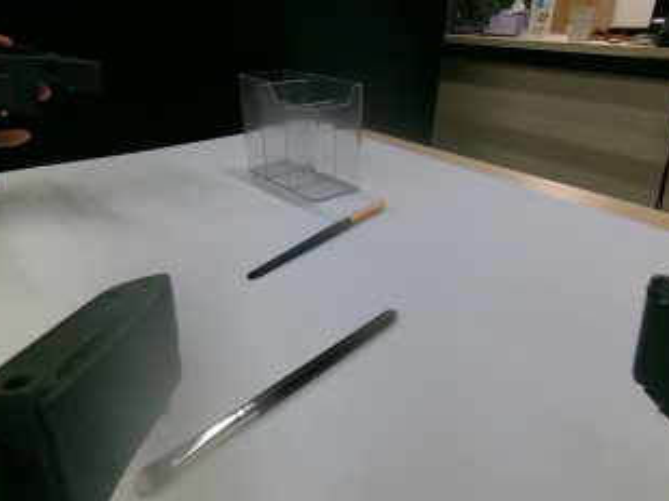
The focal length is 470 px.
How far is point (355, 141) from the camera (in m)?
0.435
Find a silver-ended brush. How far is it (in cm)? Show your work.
Location: (275, 394)
Edges: (137, 487), (391, 309)
Size in the image = sqrt((391 - 137)**2 + (487 - 309)**2) = 310 px
Real size ~ 15.3 cm
Depth = focal length * real size / size in the image = 470 * 15.3 / 310 = 23.2 cm
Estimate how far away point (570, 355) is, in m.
0.250
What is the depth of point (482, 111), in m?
1.685
